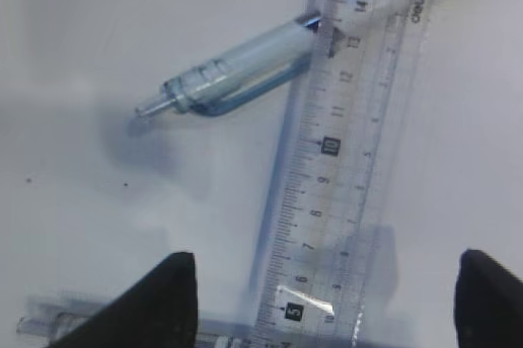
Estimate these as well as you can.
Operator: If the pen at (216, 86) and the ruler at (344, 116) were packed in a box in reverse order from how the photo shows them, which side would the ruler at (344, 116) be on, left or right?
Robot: Left
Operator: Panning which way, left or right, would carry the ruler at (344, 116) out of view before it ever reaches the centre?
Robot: Left
